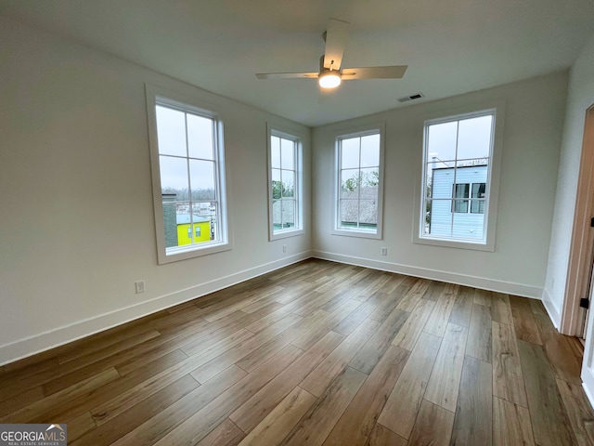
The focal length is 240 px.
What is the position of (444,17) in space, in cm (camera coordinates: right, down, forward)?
(108, -151, 178)

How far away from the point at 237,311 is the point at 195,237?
3.65ft

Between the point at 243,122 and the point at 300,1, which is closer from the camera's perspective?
the point at 300,1

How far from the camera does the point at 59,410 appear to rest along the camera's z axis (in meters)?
1.45

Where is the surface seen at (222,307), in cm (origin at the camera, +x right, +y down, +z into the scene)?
(-86, 97, 279)

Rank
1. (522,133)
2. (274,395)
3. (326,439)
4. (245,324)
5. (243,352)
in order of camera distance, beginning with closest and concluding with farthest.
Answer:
1. (326,439)
2. (274,395)
3. (243,352)
4. (245,324)
5. (522,133)

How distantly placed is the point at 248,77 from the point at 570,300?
3791 millimetres

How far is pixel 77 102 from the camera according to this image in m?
2.09

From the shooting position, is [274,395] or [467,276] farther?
[467,276]

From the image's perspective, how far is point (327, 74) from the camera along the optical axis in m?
1.96

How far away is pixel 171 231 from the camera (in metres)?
2.85

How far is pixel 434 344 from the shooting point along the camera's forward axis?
207 cm

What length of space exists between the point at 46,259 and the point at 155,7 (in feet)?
6.96

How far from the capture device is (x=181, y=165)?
2.91 m

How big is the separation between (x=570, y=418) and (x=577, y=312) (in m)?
1.24

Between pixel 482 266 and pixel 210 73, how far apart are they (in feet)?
13.3

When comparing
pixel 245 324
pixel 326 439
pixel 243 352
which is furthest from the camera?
pixel 245 324

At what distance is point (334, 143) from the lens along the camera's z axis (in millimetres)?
4410

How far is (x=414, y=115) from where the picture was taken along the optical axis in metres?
3.54

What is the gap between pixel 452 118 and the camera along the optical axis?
10.9 ft

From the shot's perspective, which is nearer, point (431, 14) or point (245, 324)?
point (431, 14)

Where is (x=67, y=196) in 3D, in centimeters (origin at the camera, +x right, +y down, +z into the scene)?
(-196, -23, 207)

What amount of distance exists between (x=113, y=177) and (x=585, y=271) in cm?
432
